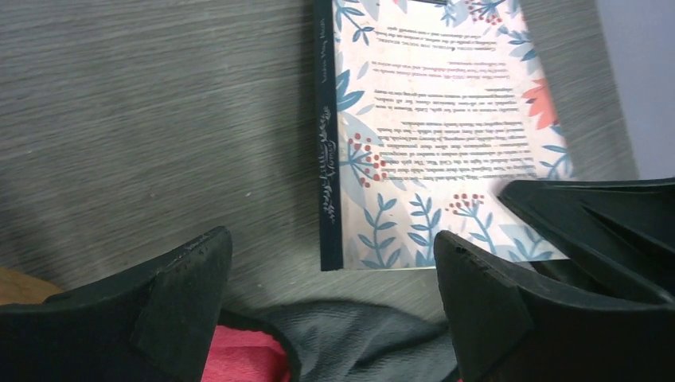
1. How far should the end effector advance along its axis to be level with the floral book?
A) 7 centimetres
B) 15 centimetres
A
2. How far are the fingers' ends from the red cloth located at (247, 358)?
A) 95 centimetres
B) 45 centimetres
C) 10 centimetres
D) 22 centimetres
C
3. lateral offset of the floral book from the gripper fingers?
A) right by 6 centimetres
B) left by 6 centimetres
A
